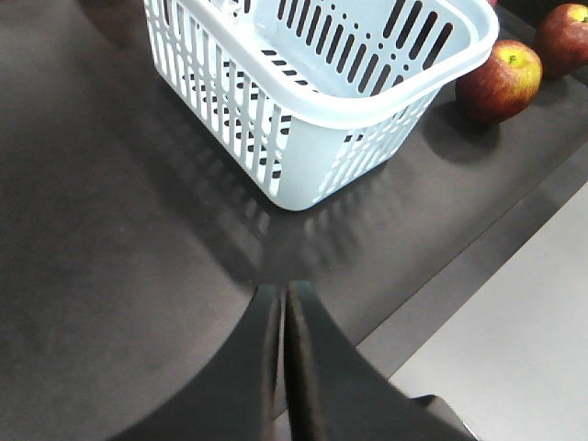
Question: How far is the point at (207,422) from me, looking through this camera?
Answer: 2.4 in

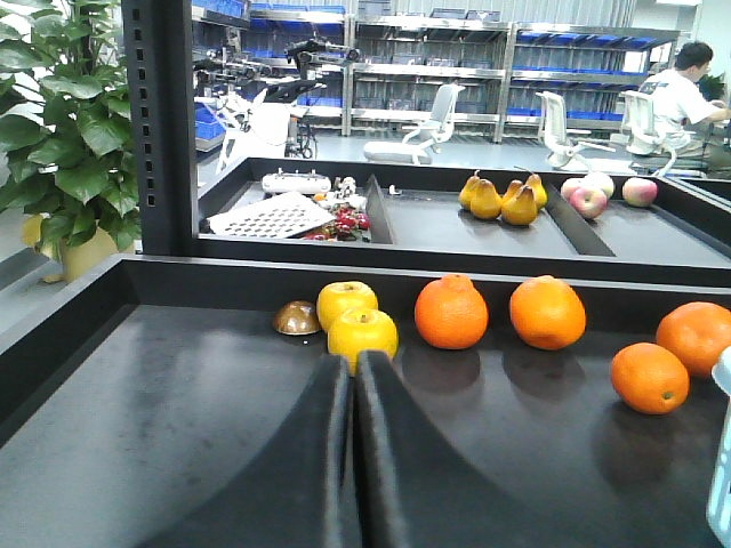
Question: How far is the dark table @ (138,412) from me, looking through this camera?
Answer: 23.0 in

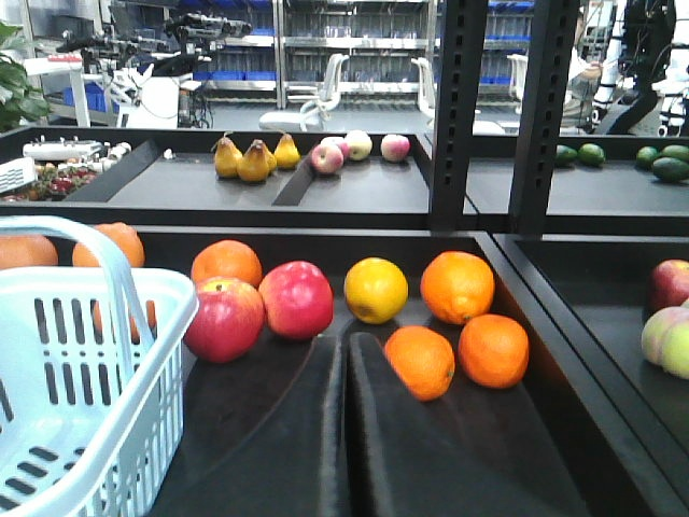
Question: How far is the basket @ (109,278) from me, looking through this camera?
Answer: 12.5 in

